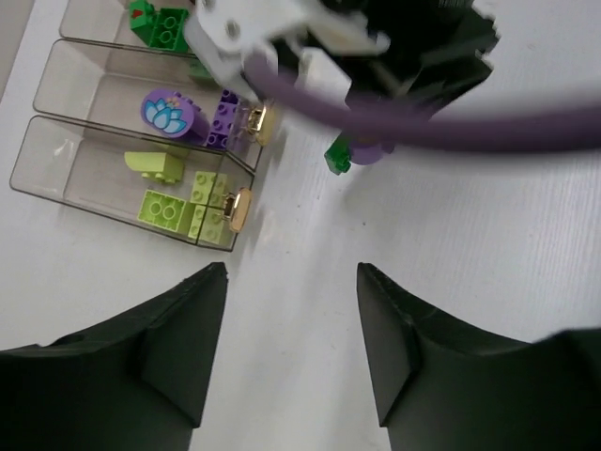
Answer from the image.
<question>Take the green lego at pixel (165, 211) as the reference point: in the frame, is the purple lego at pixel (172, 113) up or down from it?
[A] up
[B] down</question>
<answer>A</answer>
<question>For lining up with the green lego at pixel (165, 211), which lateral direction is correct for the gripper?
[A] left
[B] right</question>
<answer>A</answer>
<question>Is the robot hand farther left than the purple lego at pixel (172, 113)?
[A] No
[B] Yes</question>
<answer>A</answer>
